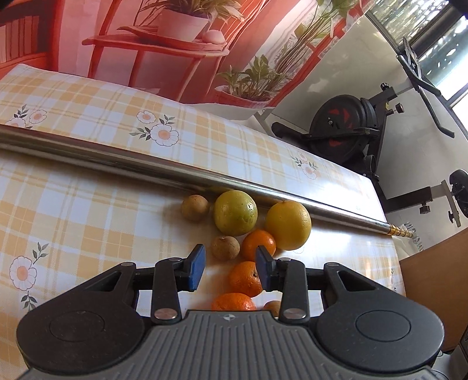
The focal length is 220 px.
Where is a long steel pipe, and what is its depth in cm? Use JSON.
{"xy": [95, 156], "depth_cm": 18.1}
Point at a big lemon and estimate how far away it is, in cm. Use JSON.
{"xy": [288, 221], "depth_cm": 23.2}
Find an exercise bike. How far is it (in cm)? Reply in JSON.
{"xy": [347, 131], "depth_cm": 103.5}
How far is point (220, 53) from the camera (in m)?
0.600
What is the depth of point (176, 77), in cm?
60.9
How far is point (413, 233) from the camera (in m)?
0.546
